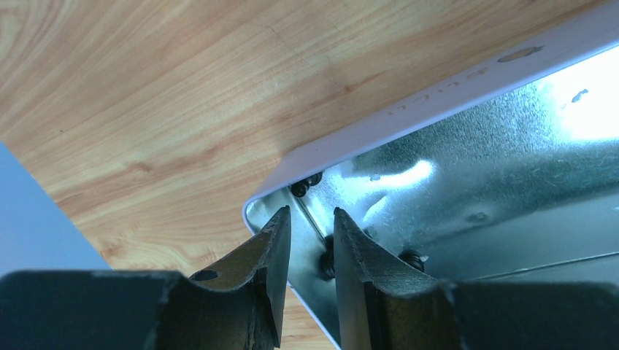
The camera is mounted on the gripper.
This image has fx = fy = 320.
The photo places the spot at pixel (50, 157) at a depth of 233 mm.
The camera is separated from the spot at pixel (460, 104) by 96 mm.
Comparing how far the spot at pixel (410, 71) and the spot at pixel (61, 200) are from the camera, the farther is the spot at pixel (61, 200).
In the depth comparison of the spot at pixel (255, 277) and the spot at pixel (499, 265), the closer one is the spot at pixel (255, 277).
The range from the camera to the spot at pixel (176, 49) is 166 mm.
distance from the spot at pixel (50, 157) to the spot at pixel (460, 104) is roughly 279 mm
